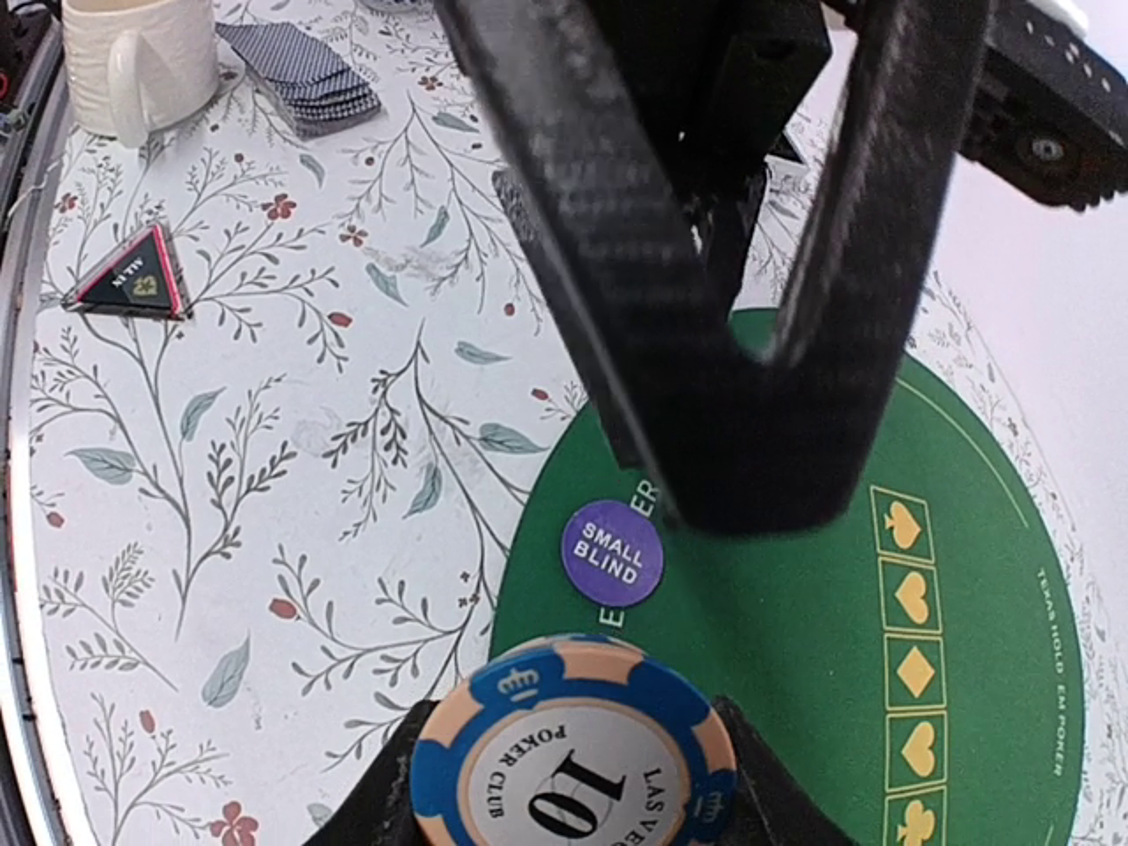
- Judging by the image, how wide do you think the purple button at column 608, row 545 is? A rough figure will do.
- approx. 0.05 meters
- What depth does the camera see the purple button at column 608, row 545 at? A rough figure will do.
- approx. 0.25 meters
